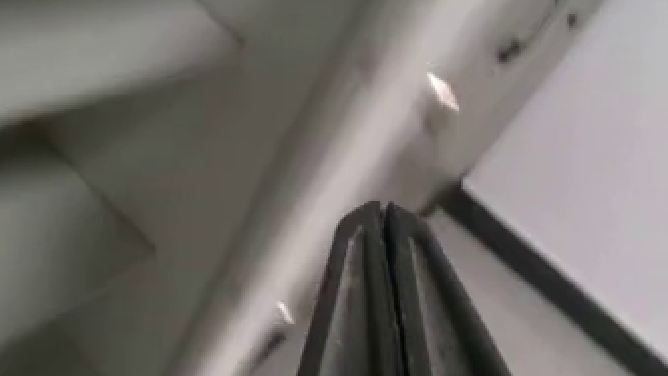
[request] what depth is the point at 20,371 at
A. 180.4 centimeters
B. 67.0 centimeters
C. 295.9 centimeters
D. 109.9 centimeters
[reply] B
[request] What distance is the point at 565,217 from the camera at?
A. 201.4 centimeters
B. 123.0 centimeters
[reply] B
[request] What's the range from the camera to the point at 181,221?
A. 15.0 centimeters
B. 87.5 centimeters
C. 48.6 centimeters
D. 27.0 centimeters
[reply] C
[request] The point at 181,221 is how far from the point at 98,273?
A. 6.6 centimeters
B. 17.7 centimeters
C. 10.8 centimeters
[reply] C
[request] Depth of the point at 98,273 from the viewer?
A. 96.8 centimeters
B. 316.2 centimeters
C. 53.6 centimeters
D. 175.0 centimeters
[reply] C
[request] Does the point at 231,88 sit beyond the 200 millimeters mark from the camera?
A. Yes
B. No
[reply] A
